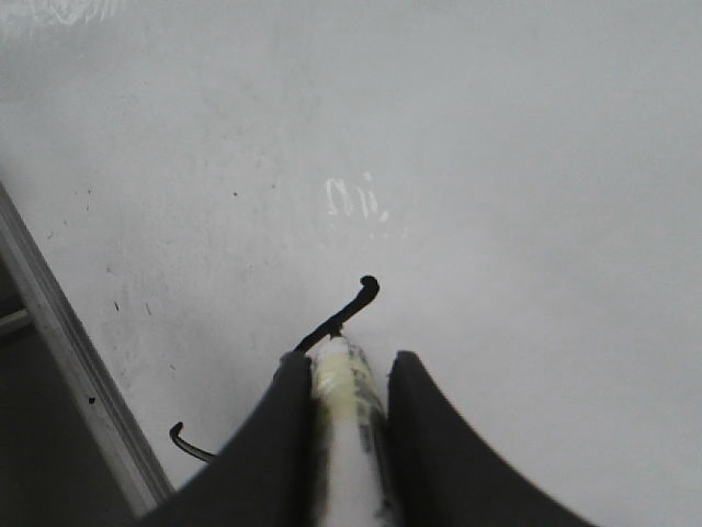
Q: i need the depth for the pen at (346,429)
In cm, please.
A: Roughly 8.7cm.
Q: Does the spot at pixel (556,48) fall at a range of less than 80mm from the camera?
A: No.
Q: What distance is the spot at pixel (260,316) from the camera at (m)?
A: Roughly 0.197m.
